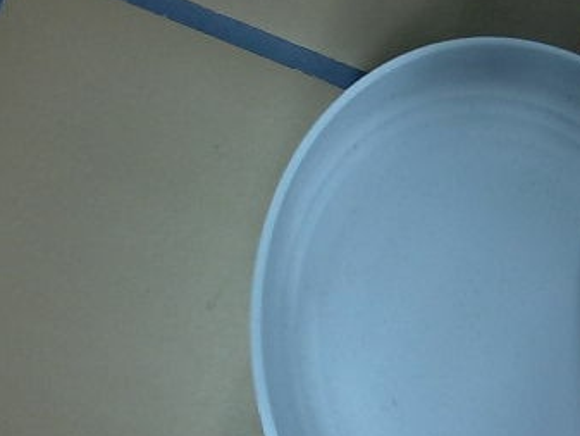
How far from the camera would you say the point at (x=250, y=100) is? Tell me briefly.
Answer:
12.3 in, roughly.
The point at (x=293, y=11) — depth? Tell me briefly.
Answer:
The point at (x=293, y=11) sits about 12.1 in away.
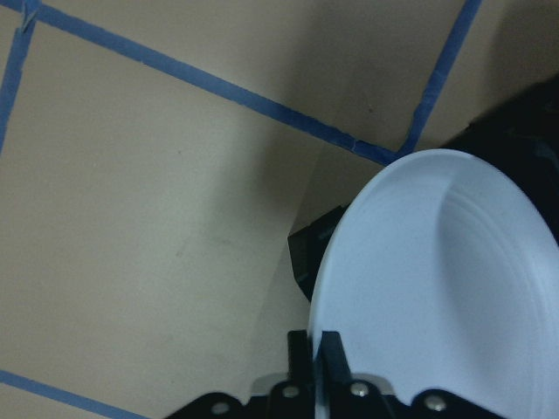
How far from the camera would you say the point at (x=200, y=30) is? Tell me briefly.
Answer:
9.4 in, roughly.
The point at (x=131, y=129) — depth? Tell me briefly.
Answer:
The point at (x=131, y=129) sits about 9.7 in away.
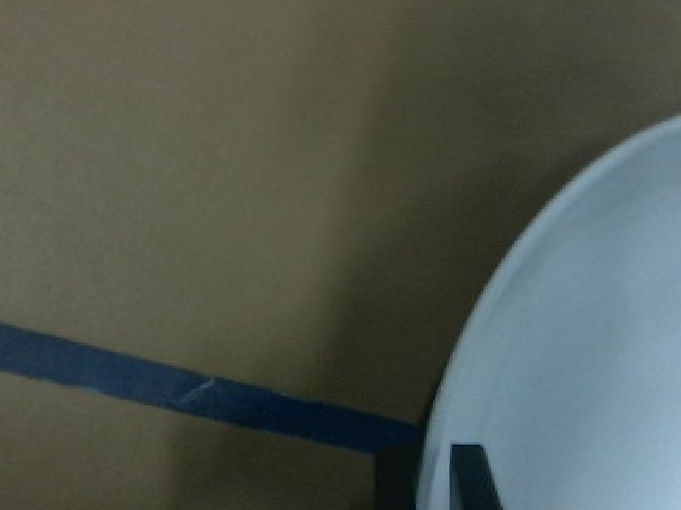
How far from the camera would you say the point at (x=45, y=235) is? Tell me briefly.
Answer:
6.3 in, roughly.
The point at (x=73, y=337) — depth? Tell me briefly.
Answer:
The point at (x=73, y=337) sits about 6.5 in away.
